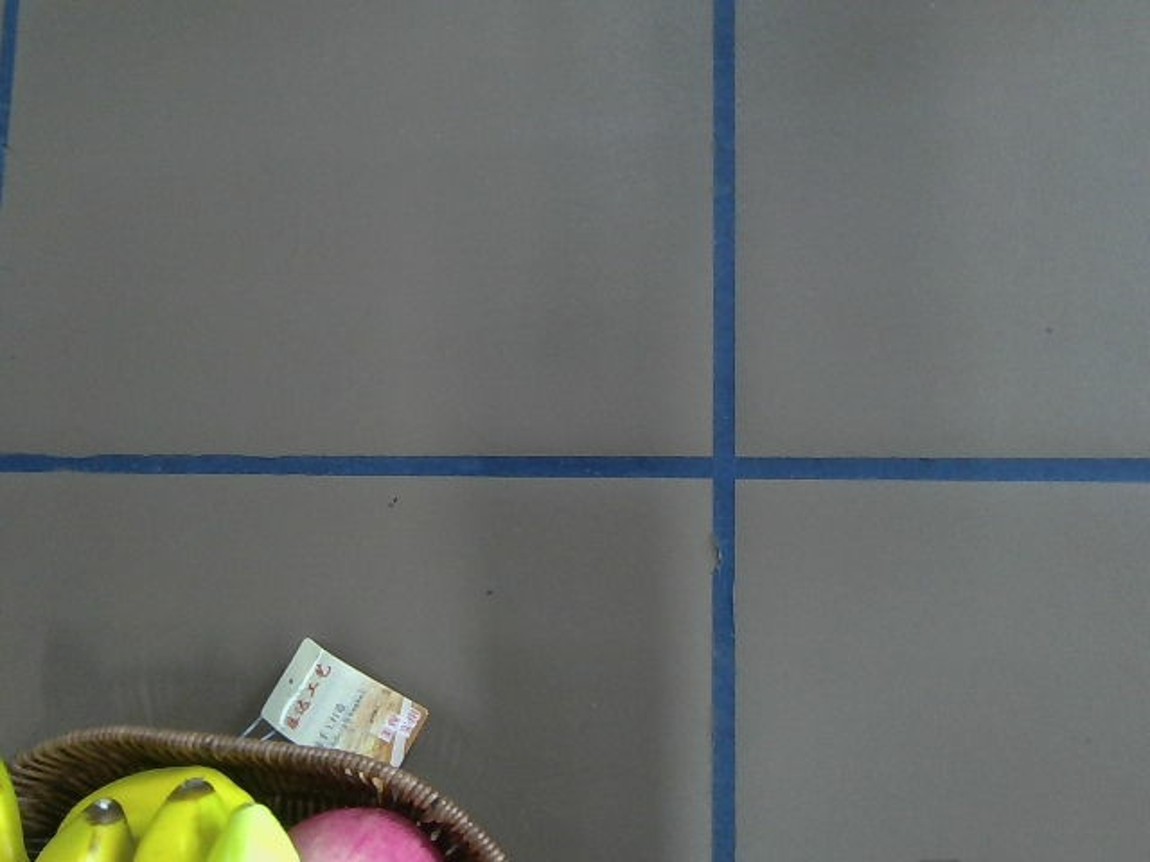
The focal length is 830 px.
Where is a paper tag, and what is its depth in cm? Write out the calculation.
Position in the image: (326, 704)
Endpoints: (280, 677), (405, 752)
Span in the image = √((405 − 280)² + (752 − 677)²) = 146 px
Physical span ≈ 7.2 cm
Depth = focal length × physical span ÷ span in the image = 830 × 7.2 ÷ 146 = 40.9 cm
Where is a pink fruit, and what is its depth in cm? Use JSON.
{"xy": [345, 834], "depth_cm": 33.6}
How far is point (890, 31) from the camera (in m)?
0.384
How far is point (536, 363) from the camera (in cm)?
40.1
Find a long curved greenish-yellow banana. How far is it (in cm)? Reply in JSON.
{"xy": [97, 835], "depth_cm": 31.8}
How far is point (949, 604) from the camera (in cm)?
36.0
